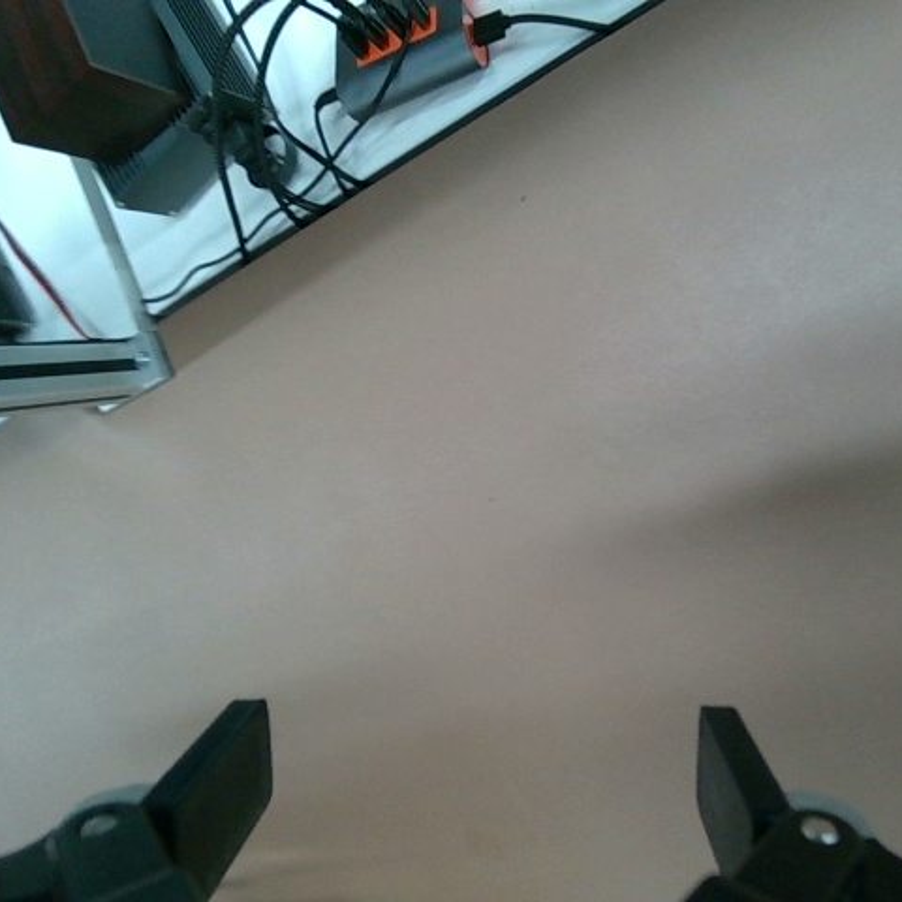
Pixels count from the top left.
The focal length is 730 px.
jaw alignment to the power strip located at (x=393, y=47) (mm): 76 left, then 278 up
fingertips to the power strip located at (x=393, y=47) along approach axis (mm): 321
